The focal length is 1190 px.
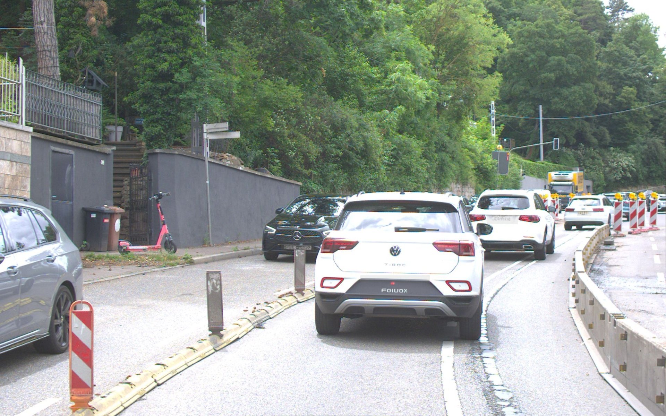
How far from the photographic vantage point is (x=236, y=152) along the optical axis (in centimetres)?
3438

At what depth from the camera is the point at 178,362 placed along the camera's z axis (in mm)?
10069

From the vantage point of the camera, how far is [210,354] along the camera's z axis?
430 inches

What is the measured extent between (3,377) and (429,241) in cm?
427

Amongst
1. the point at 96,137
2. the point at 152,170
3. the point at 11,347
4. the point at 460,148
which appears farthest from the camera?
the point at 460,148

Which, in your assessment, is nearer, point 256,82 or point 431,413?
point 431,413

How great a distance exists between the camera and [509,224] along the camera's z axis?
87.8 ft

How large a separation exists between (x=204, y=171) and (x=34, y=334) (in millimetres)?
18008

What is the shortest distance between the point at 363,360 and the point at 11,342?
10.6ft

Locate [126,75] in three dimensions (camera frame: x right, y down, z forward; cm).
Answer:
(-582, -363, 3392)

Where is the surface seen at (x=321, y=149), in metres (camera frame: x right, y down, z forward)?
(-0.32, -1.75, 38.58)

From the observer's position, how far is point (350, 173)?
40851 millimetres

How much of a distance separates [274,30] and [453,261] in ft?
114

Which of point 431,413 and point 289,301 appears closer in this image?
point 431,413

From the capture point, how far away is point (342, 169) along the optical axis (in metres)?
40.8

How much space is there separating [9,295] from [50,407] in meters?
1.38

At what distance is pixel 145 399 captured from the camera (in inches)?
339

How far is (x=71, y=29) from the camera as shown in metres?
30.8

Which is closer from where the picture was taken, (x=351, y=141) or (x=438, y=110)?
(x=351, y=141)

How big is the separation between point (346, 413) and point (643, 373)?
7.66 feet

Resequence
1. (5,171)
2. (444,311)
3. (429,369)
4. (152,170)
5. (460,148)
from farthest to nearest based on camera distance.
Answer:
(460,148)
(152,170)
(5,171)
(444,311)
(429,369)

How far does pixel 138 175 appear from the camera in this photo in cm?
3081

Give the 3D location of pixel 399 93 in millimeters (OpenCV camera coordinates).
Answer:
(2944, -4663, 50744)
